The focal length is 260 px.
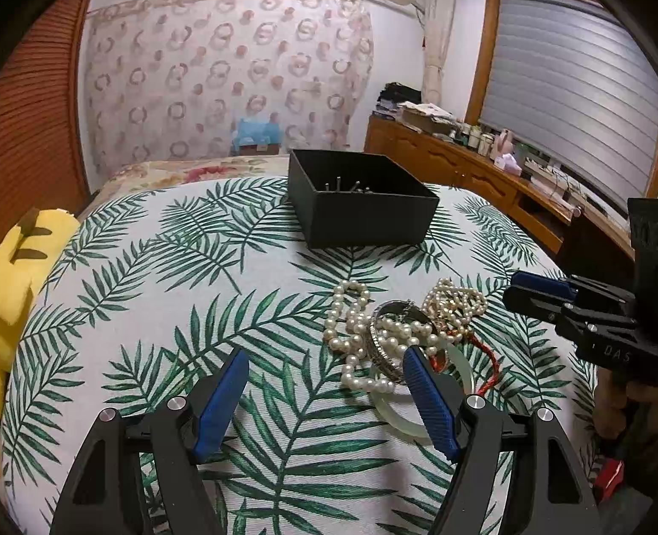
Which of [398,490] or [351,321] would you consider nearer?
[398,490]

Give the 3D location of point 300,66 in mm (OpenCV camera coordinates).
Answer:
(-215, -1579, 1593)

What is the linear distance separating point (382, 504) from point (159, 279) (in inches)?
8.58

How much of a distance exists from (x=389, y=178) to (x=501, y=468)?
12.62 inches

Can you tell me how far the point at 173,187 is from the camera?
0.982ft

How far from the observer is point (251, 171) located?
112.7cm

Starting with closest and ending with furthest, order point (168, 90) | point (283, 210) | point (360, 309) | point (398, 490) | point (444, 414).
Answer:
point (444, 414), point (398, 490), point (360, 309), point (283, 210), point (168, 90)

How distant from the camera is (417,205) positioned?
0.231 m

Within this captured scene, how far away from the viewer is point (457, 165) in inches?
53.87

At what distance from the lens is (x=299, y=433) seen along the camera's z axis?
11.5 cm

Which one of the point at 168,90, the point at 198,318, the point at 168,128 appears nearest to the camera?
the point at 198,318

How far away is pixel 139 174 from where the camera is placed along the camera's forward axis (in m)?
0.968

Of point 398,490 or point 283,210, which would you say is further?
point 283,210

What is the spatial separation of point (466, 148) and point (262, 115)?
1535 mm

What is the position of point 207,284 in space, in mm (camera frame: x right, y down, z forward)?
(-93, 12, 184)

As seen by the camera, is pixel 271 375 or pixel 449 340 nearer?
pixel 271 375

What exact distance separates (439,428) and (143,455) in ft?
0.465

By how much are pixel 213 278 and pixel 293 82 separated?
2.095 metres

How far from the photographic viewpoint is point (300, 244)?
238 mm

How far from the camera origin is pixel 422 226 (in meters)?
0.252

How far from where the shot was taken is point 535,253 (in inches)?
12.75

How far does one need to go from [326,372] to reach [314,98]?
219.2 cm

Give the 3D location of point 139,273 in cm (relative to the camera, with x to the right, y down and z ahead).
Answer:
(-16.2, 0.3, 18.1)
